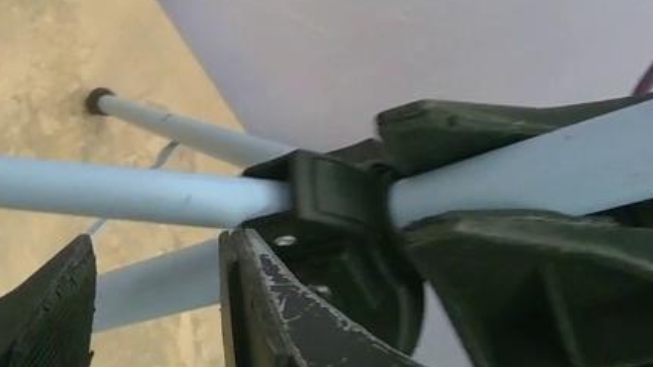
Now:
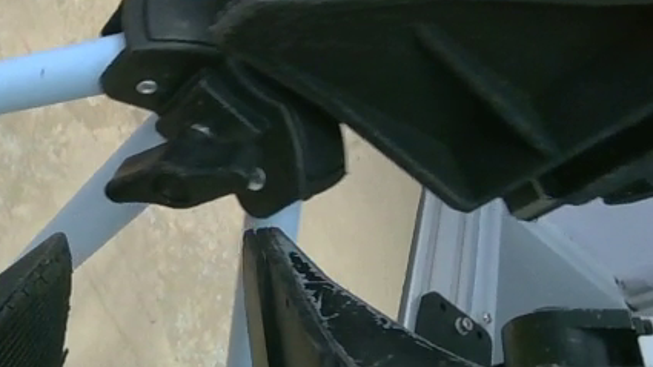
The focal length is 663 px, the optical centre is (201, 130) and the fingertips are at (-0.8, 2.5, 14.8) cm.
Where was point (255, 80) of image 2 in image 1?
[387, 264]
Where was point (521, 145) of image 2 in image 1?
[558, 353]
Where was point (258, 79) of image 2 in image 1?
[391, 263]
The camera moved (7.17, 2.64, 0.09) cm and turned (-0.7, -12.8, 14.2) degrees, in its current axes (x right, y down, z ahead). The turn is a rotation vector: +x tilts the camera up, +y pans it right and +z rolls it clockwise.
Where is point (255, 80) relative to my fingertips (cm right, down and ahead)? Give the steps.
Same point in image 1: (387, 264)
Lens distortion: small
With the camera's turn undone = (387, 264) rotated by (0.7, 12.8, -14.2) degrees = (589, 195)
Parallax in x = 589 - 255 = 334 px
Pixels from centre = 589 - 201 = 388 px
Depth = (focal length * move right - pixels from centre * move ahead) / parallax = (663 * 7.17 - 388 * 0.09) / 334 = (4753.71 - 34.92) / 334 = 4718.79 / 334 = 14.1 cm
Right of the camera = (x - centre x) * depth / focal length = (255 - 201) * 14.1 / 663 = 1.1 cm
Down from the camera = (y - centre y) * depth / focal length = (80 - 130) * 14.1 / 663 = -1.1 cm
Offset = (right, down, depth) - fingertips = (1.1, -1.1, 14.1) - (-0.8, 2.5, 14.8) = (1.9, -3.6, -0.7) cm
Would the fingertips close on that exact spot? no
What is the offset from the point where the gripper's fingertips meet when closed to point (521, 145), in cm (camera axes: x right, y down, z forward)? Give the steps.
Same point in image 1: (558, 353)
Lens distortion: small
With the camera's turn undone = (558, 353) rotated by (0.7, 12.8, -14.2) degrees = (831, 252)
Parallax in x = 831 - 521 = 310 px
Pixels from centre = 831 - 201 = 630 px
Depth = (focal length * move right - pixels from centre * move ahead) / parallax = (663 * 7.17 - 630 * 0.09) / 310 = (4753.71 - 56.7) / 310 = 4697.01 / 310 = 15.2 cm
Right of the camera = (x - centre x) * depth / focal length = (521 - 201) * 15.2 / 663 = 7.3 cm
Down from the camera = (y - centre y) * depth / focal length = (145 - 130) * 15.2 / 663 = 0.3 cm
Offset = (right, down, depth) - fingertips = (7.3, 0.3, 15.2) - (-0.8, 2.5, 14.8) = (8.1, -2.2, 0.4) cm
Would the fingertips close on that exact spot? no
